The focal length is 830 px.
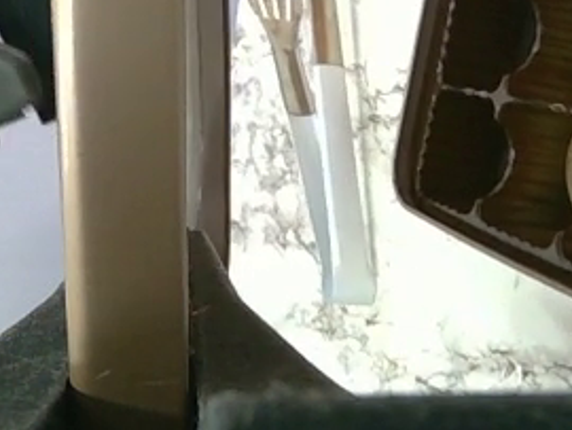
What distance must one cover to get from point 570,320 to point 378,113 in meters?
0.195

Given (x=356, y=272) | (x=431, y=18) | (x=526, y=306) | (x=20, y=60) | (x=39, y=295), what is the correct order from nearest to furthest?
(x=20, y=60) → (x=431, y=18) → (x=526, y=306) → (x=356, y=272) → (x=39, y=295)

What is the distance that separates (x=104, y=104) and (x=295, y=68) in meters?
0.493

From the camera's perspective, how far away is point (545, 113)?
278 millimetres

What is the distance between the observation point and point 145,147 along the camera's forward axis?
73mm

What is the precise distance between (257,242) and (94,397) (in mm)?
577

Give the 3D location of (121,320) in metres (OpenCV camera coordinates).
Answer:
(-0.015, 0.010, 0.076)

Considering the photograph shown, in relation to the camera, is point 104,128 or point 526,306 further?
point 526,306

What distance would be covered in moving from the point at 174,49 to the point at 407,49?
0.399 meters

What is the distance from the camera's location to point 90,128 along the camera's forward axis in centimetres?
7.2

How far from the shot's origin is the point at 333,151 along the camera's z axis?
0.495 meters

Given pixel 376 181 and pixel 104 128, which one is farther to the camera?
pixel 376 181

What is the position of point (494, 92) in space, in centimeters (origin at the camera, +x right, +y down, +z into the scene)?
(6.9, -4.2, 28.4)

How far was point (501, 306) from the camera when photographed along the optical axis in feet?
1.182

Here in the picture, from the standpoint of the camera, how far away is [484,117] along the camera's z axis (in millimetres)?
307

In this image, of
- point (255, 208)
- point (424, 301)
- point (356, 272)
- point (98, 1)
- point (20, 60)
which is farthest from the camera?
point (255, 208)

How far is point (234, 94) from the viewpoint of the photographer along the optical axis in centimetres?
75.3

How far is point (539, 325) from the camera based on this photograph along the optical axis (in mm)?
336

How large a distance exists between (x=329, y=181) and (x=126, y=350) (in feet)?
1.358

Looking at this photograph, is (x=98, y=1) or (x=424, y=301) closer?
(x=98, y=1)

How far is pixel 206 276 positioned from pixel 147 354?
0.123ft

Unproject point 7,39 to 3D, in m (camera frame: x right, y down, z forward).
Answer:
(-0.106, -0.067, 0.304)

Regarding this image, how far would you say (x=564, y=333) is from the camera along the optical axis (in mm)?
324
